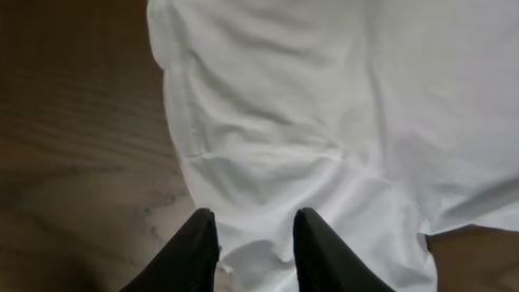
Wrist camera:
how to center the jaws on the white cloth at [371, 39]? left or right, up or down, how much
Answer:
Just 0.082 metres to the right and 0.008 metres up.
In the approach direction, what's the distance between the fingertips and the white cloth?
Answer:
Looks like 0.165 metres.
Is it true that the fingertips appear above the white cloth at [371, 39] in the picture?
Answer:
No.
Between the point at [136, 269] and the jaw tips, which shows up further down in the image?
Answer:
In the image, the point at [136, 269] appears further down.
